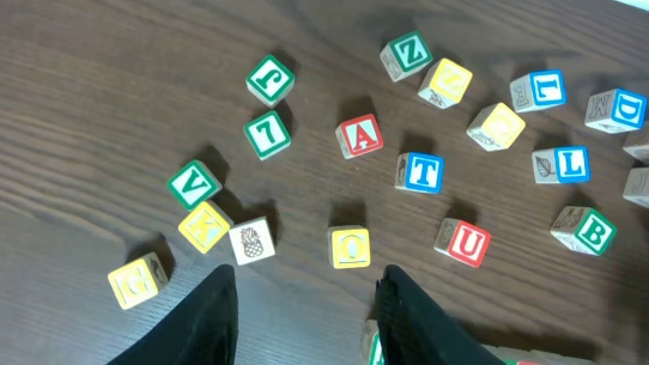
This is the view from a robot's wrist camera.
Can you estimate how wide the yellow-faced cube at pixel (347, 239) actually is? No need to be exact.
0.03 m
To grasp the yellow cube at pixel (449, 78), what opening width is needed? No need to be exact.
0.04 m
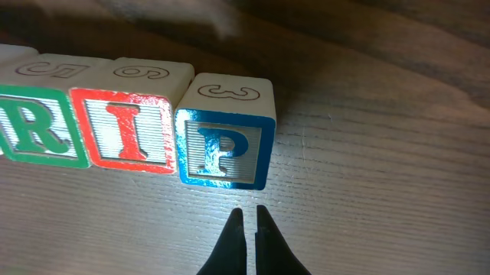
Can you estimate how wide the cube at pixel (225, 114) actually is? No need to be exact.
0.03 m
